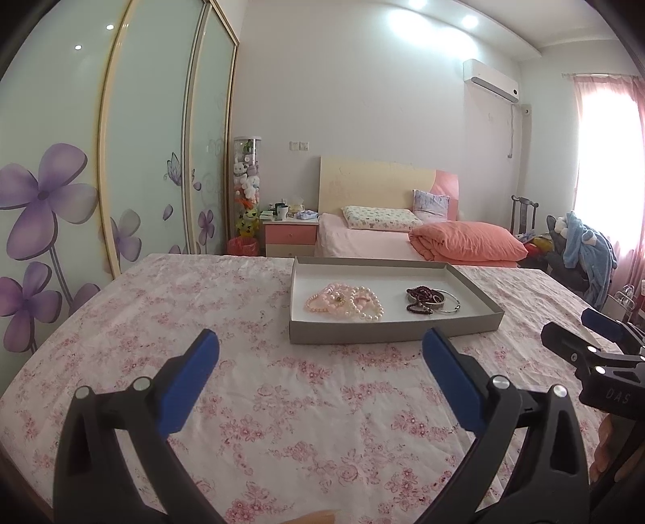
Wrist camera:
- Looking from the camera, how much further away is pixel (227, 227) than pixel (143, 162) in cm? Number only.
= 142
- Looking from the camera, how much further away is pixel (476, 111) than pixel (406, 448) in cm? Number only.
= 184
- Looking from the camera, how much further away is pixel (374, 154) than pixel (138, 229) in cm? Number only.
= 127
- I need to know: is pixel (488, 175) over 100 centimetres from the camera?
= yes
